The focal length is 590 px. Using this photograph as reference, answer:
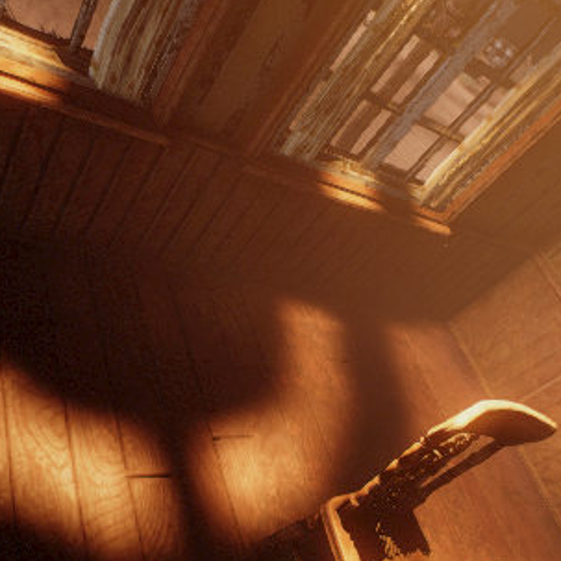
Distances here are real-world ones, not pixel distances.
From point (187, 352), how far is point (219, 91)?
4.13 feet

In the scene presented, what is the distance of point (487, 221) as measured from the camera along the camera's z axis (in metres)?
4.20

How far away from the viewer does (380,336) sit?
4.34m

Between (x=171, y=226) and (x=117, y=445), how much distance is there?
1.25 m

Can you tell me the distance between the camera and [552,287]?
4495 millimetres

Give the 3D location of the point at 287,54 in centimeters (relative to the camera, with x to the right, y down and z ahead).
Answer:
(1, -93, 273)

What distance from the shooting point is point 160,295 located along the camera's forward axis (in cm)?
325

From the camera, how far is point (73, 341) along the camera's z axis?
2683mm

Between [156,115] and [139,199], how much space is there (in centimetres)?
49

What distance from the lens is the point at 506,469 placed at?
4158 millimetres

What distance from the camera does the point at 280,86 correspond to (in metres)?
2.82

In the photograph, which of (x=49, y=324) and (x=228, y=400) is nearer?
(x=49, y=324)

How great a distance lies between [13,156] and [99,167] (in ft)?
1.22

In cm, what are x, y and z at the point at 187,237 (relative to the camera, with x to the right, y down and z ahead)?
(-53, -21, 330)

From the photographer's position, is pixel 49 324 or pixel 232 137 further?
pixel 232 137

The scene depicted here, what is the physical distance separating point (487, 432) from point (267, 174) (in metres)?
1.58

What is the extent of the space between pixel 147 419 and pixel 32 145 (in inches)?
51.0

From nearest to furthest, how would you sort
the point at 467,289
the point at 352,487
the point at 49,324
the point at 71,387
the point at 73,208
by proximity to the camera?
the point at 71,387, the point at 49,324, the point at 73,208, the point at 352,487, the point at 467,289

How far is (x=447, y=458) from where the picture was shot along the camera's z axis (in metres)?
2.24

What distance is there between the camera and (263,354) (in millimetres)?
3441

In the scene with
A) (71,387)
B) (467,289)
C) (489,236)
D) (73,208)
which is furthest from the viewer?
(467,289)

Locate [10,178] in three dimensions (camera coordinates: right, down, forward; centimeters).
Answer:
(-122, -44, 263)
